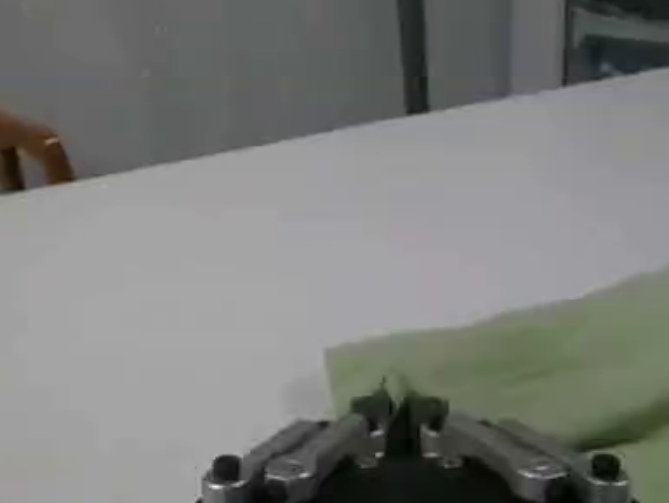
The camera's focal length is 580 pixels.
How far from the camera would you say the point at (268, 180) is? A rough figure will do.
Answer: roughly 48 cm
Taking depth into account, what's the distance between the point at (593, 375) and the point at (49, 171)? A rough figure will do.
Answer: roughly 98 cm
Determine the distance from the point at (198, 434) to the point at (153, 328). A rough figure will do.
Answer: roughly 9 cm
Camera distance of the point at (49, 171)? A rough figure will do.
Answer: roughly 100 cm
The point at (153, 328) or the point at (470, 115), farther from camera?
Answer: the point at (470, 115)
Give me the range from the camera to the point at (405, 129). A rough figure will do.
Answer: roughly 54 cm
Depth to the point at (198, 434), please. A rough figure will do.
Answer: roughly 25 cm
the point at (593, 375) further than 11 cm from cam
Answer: yes
